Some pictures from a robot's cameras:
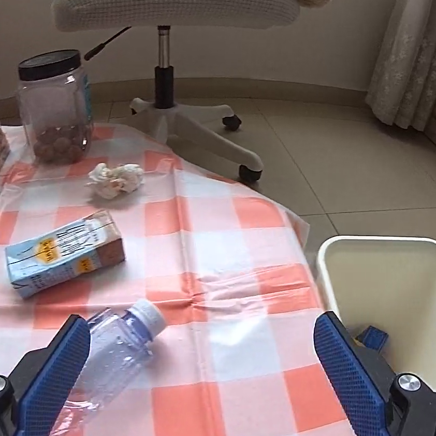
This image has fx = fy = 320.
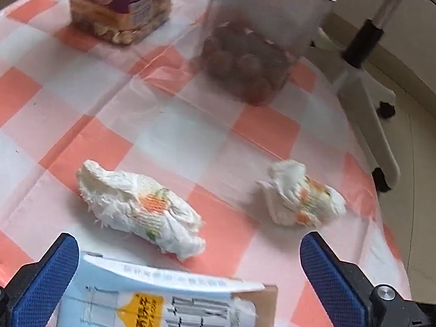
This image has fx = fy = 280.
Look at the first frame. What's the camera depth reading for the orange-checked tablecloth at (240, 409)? Approximately 22.3 cm.
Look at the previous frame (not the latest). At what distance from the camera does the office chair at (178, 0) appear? Approximately 40.0 cm.
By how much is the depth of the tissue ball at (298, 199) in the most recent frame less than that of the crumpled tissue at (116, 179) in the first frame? 19.3 cm.
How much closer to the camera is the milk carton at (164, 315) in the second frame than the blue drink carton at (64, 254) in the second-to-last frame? 15.8 cm.
